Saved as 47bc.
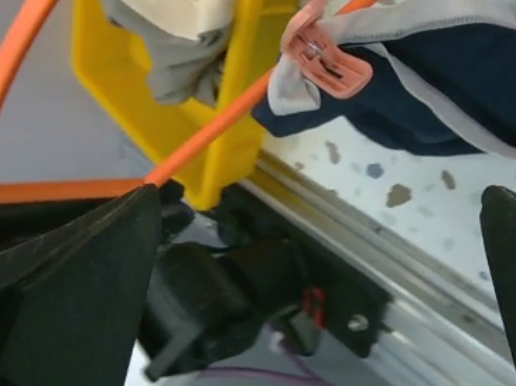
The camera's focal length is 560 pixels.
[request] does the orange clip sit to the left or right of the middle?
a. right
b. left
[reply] a
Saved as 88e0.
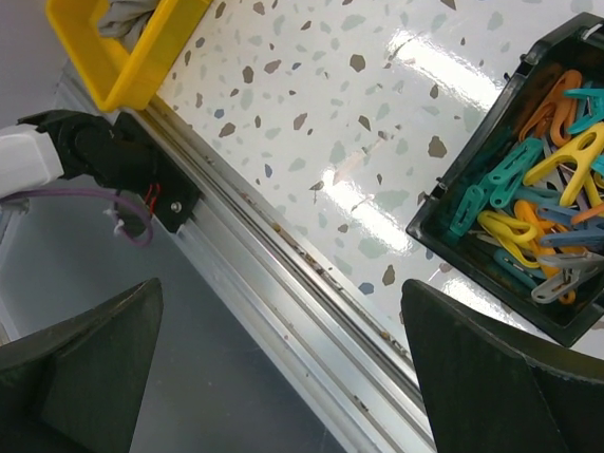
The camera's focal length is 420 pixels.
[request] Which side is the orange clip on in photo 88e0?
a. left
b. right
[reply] b
